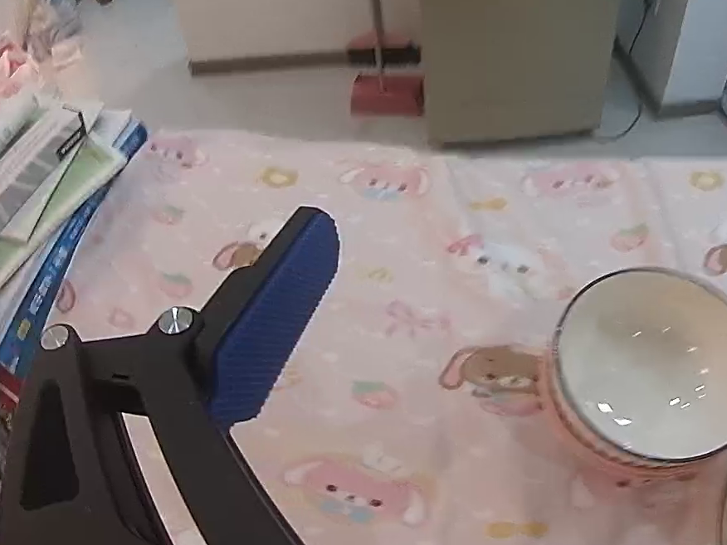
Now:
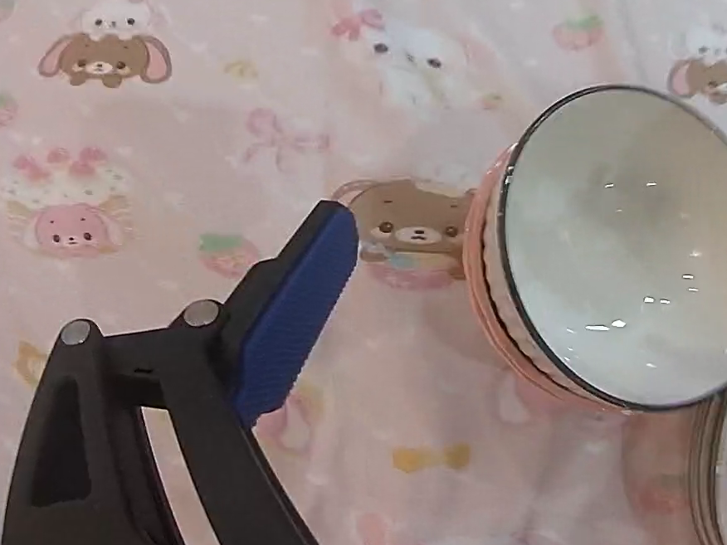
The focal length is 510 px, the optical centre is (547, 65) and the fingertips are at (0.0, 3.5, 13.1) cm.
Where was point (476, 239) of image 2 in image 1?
[547, 372]
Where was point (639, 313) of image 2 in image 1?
[666, 411]
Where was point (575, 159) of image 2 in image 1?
[614, 318]
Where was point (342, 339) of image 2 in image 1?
[453, 449]
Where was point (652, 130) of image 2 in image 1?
[667, 295]
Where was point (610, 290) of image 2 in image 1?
[644, 396]
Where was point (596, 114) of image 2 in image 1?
[625, 285]
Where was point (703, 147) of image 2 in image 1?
[704, 302]
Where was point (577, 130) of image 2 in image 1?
[612, 299]
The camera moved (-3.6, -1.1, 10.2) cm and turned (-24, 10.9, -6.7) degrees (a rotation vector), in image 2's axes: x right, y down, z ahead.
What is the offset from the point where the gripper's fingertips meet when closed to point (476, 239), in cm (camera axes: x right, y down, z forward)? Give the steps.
Match in image 1: (547, 372)
Lens distortion: too large to triangulate
Depth by eye ≈ 15.2 cm
Right of the camera ≈ -2.2 cm
Down from the camera ≈ 5.4 cm
From the fingertips = (right, down, depth) − fingertips = (-2.2, 5.4, 15.2) − (0.0, 3.5, 13.1) = (-2.2, 1.9, 2.1) cm
If I closed now, would that point be between the fingertips? no
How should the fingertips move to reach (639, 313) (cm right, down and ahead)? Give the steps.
Match in image 1: (666, 411)
Lens distortion: too large to triangulate
Depth by eye ≈ 17.0 cm
Right of the camera ≈ 3.4 cm
Down from the camera ≈ 9.1 cm
From the fingertips = (right, down, depth) − fingertips = (3.4, 9.1, 17.0) − (0.0, 3.5, 13.1) = (3.4, 5.6, 3.9) cm
If I closed now, would that point be between the fingertips? no
